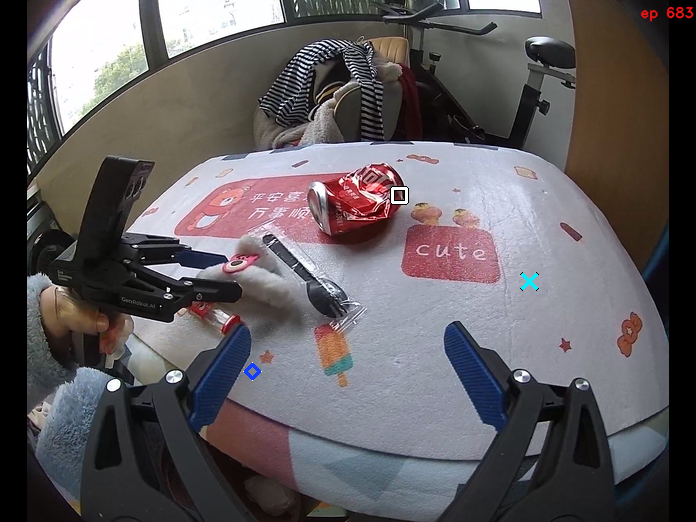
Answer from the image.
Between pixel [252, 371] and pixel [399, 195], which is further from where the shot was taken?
pixel [399, 195]
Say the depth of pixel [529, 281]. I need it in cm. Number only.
18.0
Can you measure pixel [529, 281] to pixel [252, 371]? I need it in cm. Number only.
24.7
